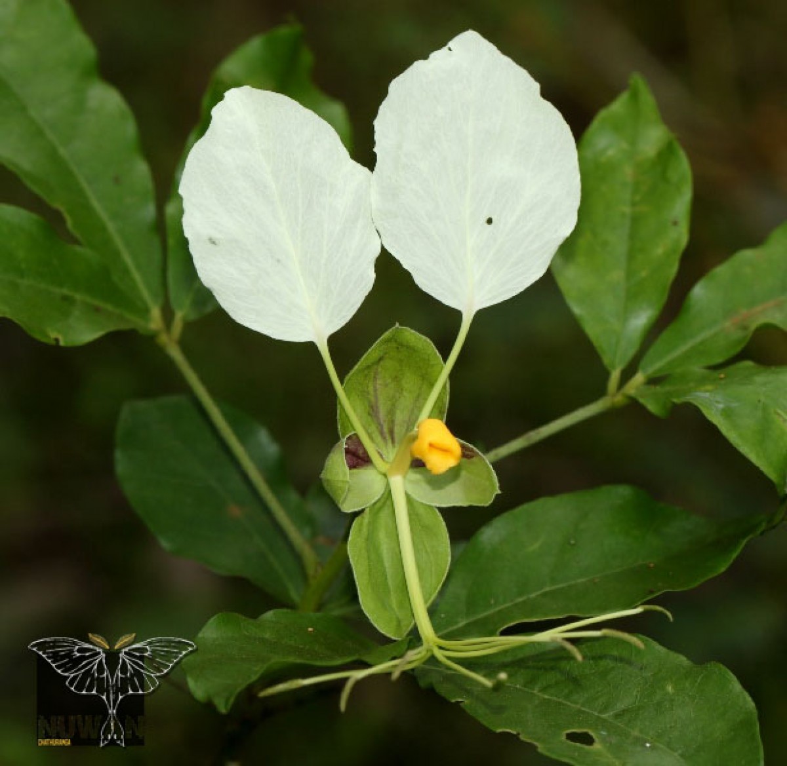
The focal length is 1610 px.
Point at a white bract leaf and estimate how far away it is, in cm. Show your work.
Pixel: (473, 175)
Edge pixels: (459, 36), (483, 307)
Apparent size = √((483 - 459)² + (307 - 36)²) = 272 px
True size ≈ 3.9 cm
Distance from the camera = focal length · true size / apparent size = 1610 · 3.9 / 272 = 23.1 cm
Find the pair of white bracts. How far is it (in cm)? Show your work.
Pixel: (416, 195)
Edge pixels: (186, 236), (574, 151)
Apparent size = √((574 - 186)² + (236 - 151)²) = 397 px
True size ≈ 5.6 cm
Distance from the camera = focal length · true size / apparent size = 1610 · 5.6 / 397 = 22.7 cm
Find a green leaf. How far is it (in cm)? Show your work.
Pixel: (582, 559)
Edge pixels: (443, 590), (764, 521)
Apparent size = √((764 - 443)² + (590 - 521)²) = 328 px
True size ≈ 4.9 cm
Distance from the camera = focal length · true size / apparent size = 1610 · 4.9 / 328 = 24.1 cm
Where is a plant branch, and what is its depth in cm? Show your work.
Pixel: (241, 455)
Edge pixels: (162, 332), (316, 573)
Apparent size = √((316 - 162)² + (573 - 332)²) = 286 px
True size ≈ 4.4 cm
Distance from the camera = focal length · true size / apparent size = 1610 · 4.4 / 286 = 24.8 cm
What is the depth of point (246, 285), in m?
0.228
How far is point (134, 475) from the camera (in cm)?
27.0
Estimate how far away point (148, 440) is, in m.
0.275
